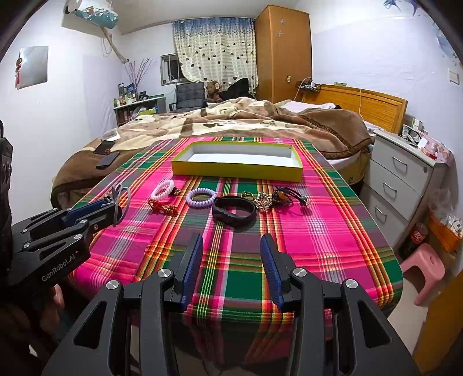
> Depth reading at the yellow box at <243, 166> in inches? Format: JSON
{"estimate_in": 13.8}
> Give the depth of the black wristband relative to the camera. Use inches. Format: JSON
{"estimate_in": 9.9}
> Is the width of the black wristband above 2 inches? Format: JSON
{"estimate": true}
> Quick one: depth of the brown blanket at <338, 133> in inches? Format: JSON
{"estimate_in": 32.6}
